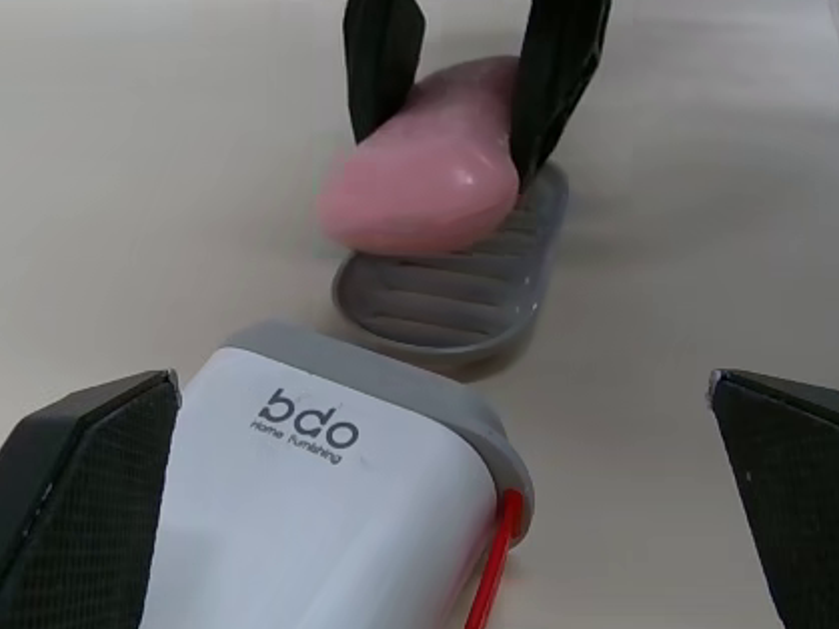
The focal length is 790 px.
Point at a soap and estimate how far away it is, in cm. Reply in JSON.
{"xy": [427, 177], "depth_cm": 16.6}
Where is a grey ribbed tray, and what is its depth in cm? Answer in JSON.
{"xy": [455, 277], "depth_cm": 20.1}
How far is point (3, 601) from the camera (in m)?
0.058
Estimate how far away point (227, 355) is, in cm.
16.5
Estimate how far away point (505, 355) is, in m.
0.184
